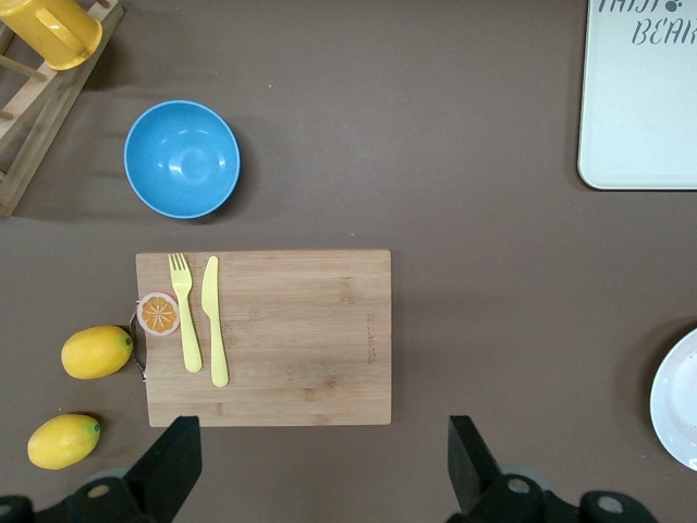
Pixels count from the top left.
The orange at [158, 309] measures 6 cm across.
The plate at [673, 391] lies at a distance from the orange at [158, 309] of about 70 cm.
